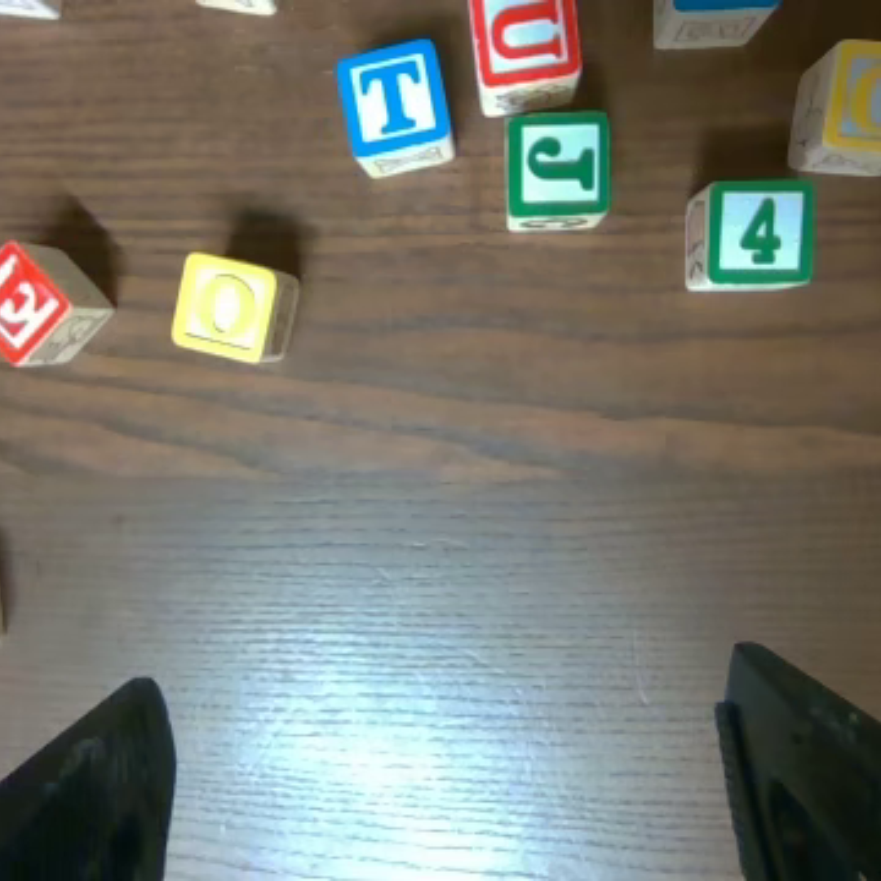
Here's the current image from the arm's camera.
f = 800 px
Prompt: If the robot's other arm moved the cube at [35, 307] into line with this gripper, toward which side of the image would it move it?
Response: right

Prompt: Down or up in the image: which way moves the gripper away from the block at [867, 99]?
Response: down

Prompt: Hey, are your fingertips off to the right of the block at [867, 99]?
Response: no

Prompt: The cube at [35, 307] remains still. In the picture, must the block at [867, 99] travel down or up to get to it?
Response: down

